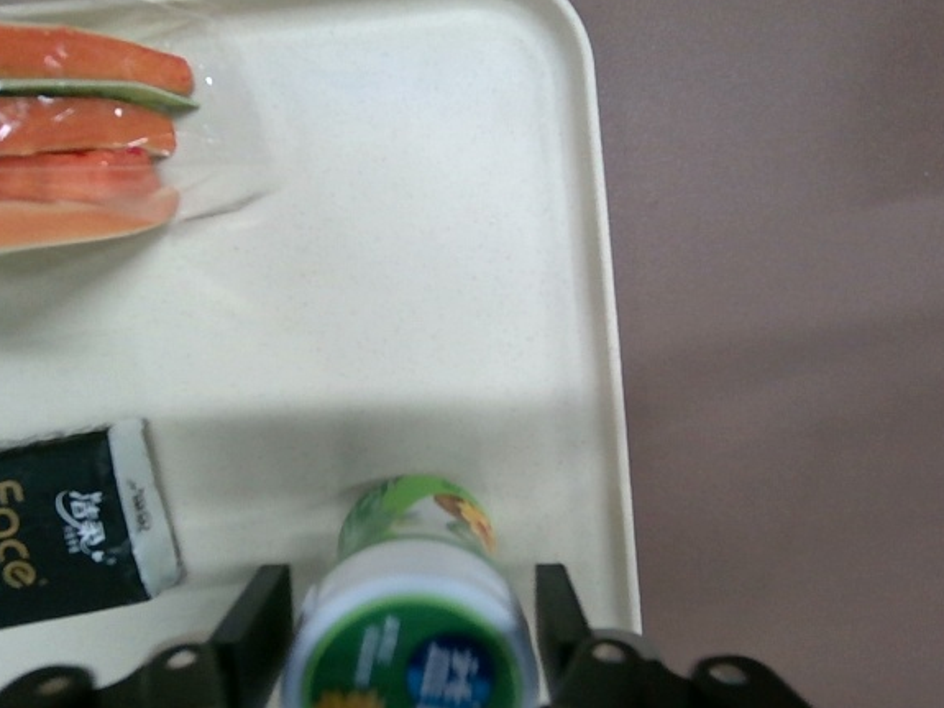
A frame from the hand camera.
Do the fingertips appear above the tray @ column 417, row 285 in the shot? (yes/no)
No.
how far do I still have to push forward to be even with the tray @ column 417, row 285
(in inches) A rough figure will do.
About 2 inches, forward only.
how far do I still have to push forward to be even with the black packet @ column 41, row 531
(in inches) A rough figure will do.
About 1 inch, forward only.
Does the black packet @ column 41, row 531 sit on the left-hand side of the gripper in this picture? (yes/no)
Yes.
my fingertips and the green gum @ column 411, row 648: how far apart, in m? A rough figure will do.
The green gum @ column 411, row 648 is 0.03 meters away.
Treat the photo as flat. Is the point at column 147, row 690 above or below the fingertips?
The point at column 147, row 690 appears below the fingertips in the photo.
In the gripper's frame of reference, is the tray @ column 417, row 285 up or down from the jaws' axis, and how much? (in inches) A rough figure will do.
The gripper should go 3 inches up.
